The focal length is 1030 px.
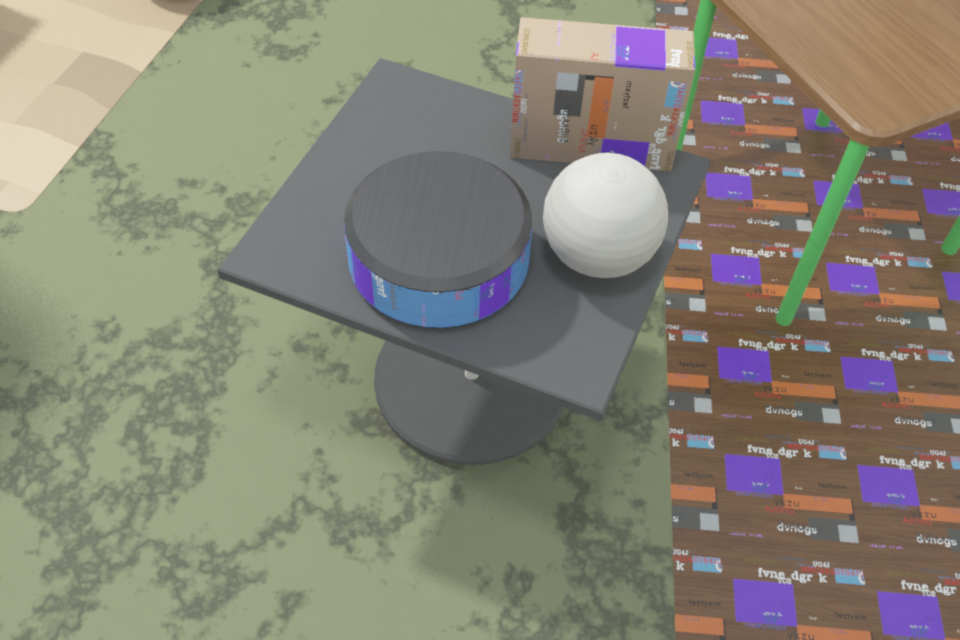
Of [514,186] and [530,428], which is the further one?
[530,428]

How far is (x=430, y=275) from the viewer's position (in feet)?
1.45

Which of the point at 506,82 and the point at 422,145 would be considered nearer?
the point at 422,145

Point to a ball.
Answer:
[605, 215]

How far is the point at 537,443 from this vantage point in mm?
606

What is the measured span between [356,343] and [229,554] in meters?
0.15

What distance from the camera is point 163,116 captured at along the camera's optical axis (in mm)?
769

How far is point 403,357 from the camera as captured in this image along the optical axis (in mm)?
634

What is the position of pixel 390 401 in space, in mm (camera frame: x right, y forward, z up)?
(-53, 615, -49)

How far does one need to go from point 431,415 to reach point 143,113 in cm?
34.6

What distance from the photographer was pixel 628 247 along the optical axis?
0.45 m

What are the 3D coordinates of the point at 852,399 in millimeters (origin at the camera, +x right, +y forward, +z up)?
(621, 1722, -133)

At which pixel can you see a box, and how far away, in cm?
(600, 91), 49.3 cm

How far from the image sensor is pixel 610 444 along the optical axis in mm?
610

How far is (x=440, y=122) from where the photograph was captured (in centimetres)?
54.9

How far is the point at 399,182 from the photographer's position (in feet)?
1.55

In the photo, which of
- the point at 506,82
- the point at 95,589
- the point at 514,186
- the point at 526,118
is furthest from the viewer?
the point at 506,82

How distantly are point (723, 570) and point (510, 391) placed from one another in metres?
1.03

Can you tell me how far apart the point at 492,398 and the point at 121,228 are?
28.7 centimetres
